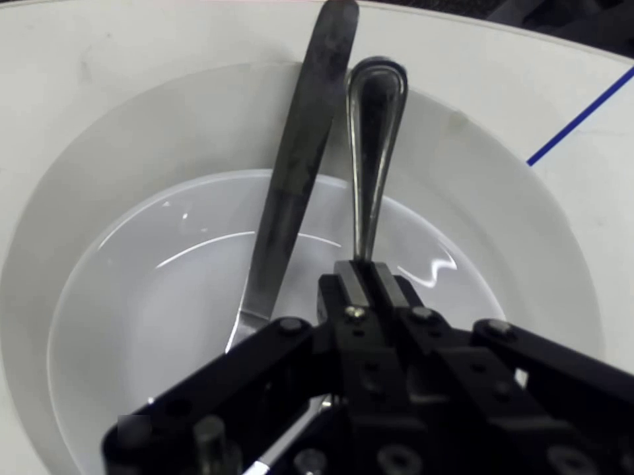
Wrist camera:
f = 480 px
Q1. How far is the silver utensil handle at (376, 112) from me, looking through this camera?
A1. The estimated depth of the silver utensil handle at (376, 112) from the camera is 15.3 centimeters.

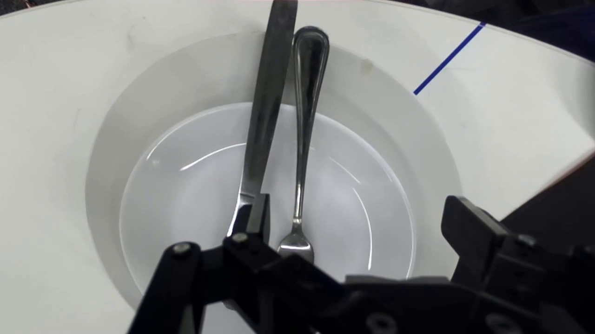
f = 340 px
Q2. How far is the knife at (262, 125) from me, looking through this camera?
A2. The estimated depth of the knife at (262, 125) from the camera is 19.0 centimeters.

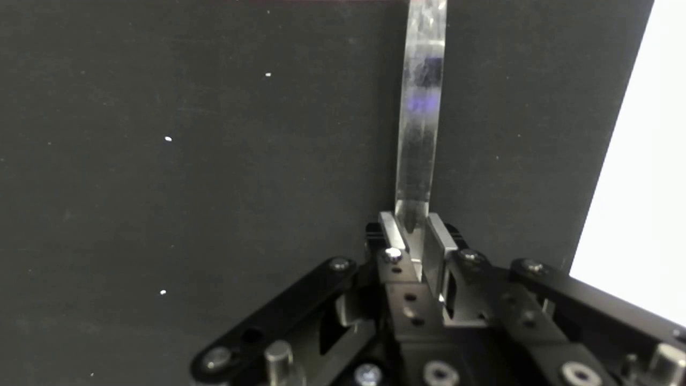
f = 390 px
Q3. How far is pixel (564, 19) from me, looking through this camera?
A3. The estimated depth of pixel (564, 19) from the camera is 16.2 centimeters.

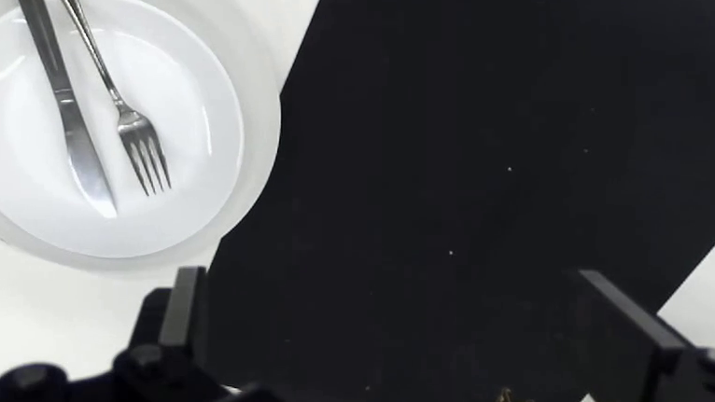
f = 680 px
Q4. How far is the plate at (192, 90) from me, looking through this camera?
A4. The estimated depth of the plate at (192, 90) from the camera is 43.5 centimeters.

